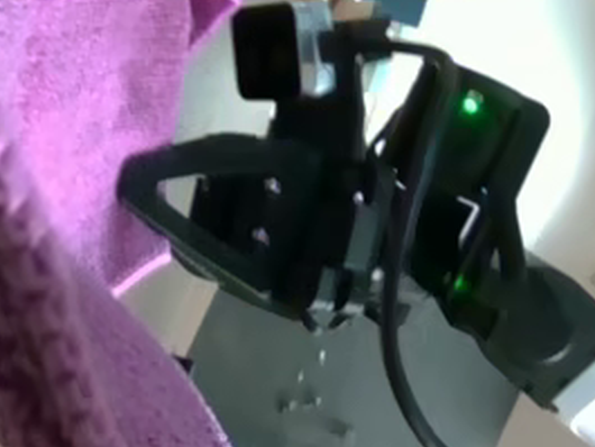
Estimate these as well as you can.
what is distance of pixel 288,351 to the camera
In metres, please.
3.58 meters.
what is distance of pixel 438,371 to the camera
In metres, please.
3.49 meters.
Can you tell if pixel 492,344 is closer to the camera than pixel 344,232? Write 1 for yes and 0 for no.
0
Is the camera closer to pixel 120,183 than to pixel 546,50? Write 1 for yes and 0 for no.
1
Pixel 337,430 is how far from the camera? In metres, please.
3.65 meters.
